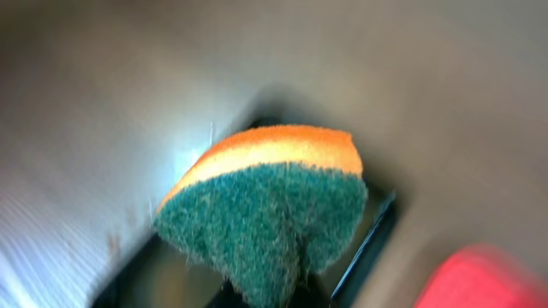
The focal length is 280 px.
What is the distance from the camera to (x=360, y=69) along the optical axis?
0.40 metres

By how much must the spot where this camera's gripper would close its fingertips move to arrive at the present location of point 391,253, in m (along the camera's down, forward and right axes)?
(0.077, 0.214, 0.132)

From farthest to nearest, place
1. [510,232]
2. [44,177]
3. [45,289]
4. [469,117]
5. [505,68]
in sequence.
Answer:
[505,68] > [469,117] > [510,232] > [44,177] > [45,289]

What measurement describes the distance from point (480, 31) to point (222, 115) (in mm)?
438

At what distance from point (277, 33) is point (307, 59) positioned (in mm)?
60

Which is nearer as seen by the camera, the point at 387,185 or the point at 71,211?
the point at 71,211

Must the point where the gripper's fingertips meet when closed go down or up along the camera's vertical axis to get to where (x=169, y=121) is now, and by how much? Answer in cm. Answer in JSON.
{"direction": "up", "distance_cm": 7.5}

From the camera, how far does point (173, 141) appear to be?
1.073 feet

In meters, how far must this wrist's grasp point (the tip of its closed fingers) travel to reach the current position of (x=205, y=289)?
0.22

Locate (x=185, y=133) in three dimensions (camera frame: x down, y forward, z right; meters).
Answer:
(-0.026, 0.332, -0.107)

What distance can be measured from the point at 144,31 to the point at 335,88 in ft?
0.89

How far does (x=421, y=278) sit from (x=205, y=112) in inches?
12.37

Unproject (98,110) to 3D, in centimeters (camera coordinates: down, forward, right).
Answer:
(-5.3, 33.1, -21.2)

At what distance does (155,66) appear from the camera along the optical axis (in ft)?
1.18

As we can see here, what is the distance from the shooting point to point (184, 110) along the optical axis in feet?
1.12

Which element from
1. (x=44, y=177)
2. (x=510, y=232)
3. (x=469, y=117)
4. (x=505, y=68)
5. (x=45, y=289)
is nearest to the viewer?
(x=45, y=289)

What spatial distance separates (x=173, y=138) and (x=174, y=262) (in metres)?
0.14

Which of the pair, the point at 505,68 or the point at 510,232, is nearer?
the point at 510,232

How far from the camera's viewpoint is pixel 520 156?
1.222 feet

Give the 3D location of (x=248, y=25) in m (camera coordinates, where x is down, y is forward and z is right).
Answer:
(-0.189, 0.402, -0.038)

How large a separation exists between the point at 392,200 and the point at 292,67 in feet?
0.71

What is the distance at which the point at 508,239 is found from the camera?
12.97 inches

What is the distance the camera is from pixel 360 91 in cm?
38.3

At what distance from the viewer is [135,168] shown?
0.31m

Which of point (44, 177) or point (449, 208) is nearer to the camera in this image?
point (44, 177)

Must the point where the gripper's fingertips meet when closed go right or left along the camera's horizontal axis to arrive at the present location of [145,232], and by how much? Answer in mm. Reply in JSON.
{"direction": "left", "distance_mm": 134}

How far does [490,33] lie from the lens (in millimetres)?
444
